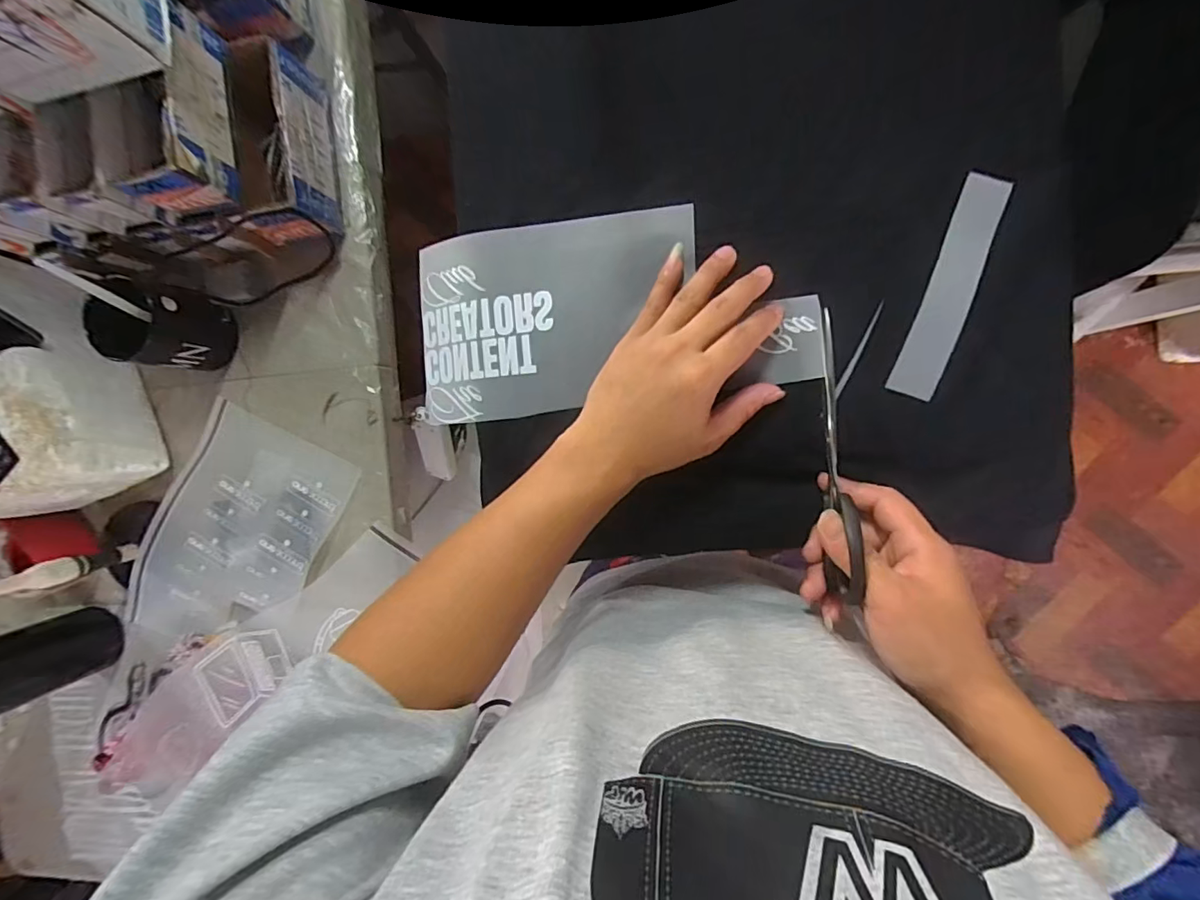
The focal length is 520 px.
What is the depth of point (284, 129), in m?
0.474
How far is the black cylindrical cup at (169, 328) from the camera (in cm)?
53.8
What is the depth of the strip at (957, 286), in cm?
33.0
